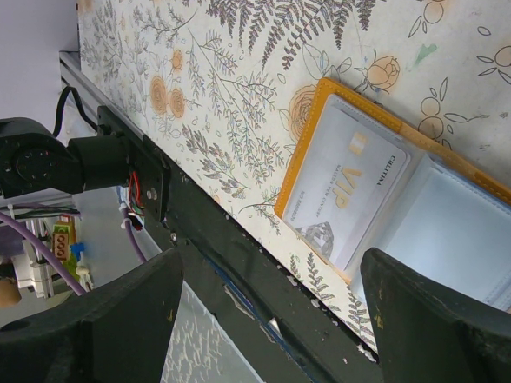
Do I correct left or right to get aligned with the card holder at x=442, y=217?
right
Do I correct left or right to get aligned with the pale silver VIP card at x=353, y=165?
right
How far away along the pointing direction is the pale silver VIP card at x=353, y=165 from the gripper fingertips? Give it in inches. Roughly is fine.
3
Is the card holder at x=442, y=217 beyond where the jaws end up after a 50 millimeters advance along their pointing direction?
No.
